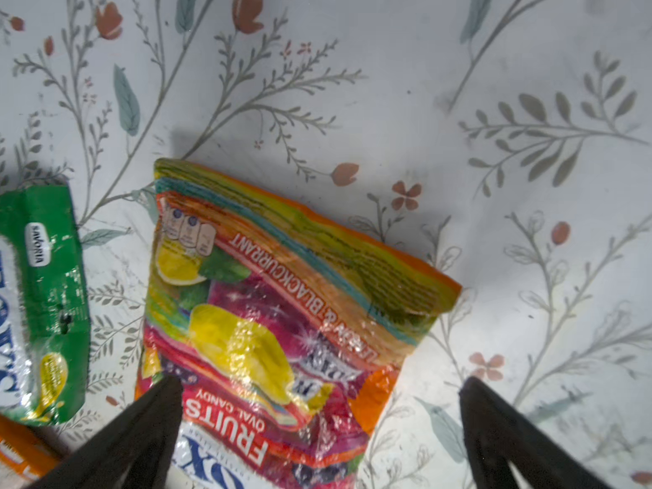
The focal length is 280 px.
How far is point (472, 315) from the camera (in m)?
0.116
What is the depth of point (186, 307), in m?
0.116
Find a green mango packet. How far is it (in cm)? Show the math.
Pixel: (10, 292)
Endpoints: (11, 192), (11, 418)
Apparent span = 418 - 192 = 226 px
True span: about 12.4 cm
Distance from the camera = focal length * true span / apparent span = 280 * 12.4 / 226 = 15.4 cm
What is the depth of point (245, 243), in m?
0.107
